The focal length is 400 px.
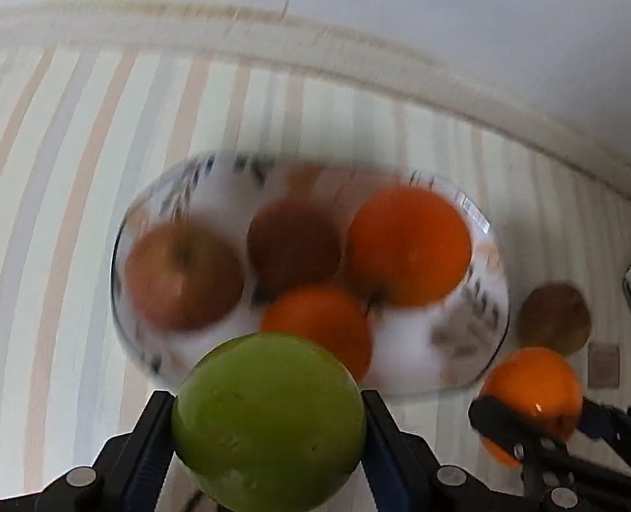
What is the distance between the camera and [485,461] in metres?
0.272

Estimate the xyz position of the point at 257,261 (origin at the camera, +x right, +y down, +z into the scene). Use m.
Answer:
(-0.033, 0.003, 0.225)

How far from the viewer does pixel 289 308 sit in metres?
0.202

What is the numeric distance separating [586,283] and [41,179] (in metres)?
0.514

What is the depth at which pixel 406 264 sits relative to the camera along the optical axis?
218 mm

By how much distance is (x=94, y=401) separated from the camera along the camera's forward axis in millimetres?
209

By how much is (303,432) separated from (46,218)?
9.60 inches

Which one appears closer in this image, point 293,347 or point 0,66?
point 293,347

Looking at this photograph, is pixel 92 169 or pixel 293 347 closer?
pixel 293 347

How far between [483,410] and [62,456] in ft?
0.798

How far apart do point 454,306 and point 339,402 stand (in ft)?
0.720

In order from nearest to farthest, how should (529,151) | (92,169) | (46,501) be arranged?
(46,501)
(92,169)
(529,151)

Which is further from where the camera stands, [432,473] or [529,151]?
[529,151]

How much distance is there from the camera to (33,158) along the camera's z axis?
242 mm

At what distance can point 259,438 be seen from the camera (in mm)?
85

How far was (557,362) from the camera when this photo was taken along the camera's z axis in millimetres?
173

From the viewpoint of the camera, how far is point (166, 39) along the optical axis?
0.944 feet

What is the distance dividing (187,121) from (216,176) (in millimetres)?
69

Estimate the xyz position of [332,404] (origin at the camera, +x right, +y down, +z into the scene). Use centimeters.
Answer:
(0.5, 3.6, 9.4)

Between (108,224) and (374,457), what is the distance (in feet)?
0.752

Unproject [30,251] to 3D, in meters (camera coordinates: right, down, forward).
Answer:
(-0.191, -0.007, 0.223)

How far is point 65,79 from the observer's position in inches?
10.53

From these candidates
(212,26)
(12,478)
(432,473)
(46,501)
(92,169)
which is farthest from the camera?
(212,26)
